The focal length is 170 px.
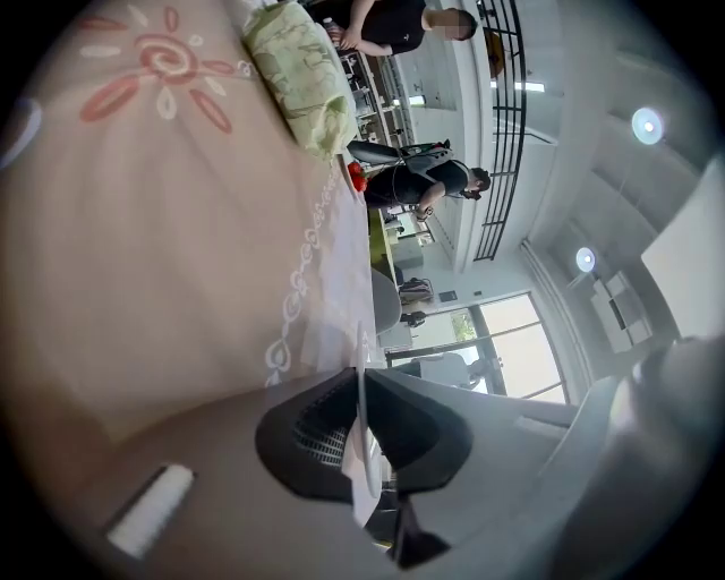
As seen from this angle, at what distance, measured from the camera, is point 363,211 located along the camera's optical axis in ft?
1.422

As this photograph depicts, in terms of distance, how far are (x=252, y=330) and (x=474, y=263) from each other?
525.3 centimetres

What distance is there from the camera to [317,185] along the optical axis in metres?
0.173

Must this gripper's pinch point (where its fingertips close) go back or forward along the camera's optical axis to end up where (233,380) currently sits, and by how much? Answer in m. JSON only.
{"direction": "back", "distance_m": 0.056}

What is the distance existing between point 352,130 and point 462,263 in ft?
15.858

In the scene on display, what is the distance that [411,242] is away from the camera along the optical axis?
4812 mm

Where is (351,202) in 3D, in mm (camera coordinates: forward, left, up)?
(321, 21, 170)

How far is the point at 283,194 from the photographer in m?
0.110

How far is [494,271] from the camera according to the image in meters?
3.990

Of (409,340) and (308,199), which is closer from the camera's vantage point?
(308,199)

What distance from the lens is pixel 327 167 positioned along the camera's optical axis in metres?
0.219

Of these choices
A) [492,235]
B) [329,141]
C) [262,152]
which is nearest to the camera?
[262,152]

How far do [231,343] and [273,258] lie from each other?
0.053 metres

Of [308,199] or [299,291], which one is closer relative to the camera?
[299,291]

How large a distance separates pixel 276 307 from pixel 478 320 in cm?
473.6

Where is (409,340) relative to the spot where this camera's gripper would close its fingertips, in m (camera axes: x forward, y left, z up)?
(3.638, -1.076, -1.161)

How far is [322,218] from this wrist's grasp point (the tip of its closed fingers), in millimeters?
149

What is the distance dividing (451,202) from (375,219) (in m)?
3.045

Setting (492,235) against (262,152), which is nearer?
(262,152)

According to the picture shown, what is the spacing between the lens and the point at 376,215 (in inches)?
65.28

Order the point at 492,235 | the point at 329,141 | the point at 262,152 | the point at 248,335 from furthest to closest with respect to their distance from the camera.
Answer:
the point at 492,235 > the point at 329,141 > the point at 262,152 > the point at 248,335

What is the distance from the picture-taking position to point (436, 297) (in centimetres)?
420.0

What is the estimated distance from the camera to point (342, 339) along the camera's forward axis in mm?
161

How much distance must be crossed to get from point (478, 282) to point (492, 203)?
201.7 cm

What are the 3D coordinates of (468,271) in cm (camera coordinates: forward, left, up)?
(426.3, -291.9, 44.3)

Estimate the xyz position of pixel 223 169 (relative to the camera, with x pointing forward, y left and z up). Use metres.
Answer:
(0.061, 0.068, 0.058)

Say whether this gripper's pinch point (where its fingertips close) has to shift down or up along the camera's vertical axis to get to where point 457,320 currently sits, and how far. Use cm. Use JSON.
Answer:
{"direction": "down", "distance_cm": 77.0}
